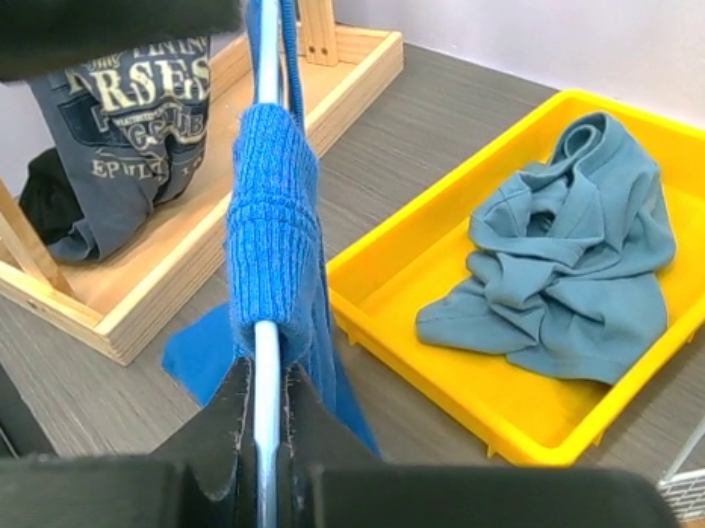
- For someone being photographed and looking back at this camera, is the yellow tray at pixel (533, 419) on their left or right?
- left
- Starting from the centre of the picture, which direction leads toward the yellow tray at pixel (533, 419), right or left?
- right
- If the image were mistakenly rotated a full 360 degrees, which side of centre would the wooden base board at pixel (139, 295) land on, right or left?
- left
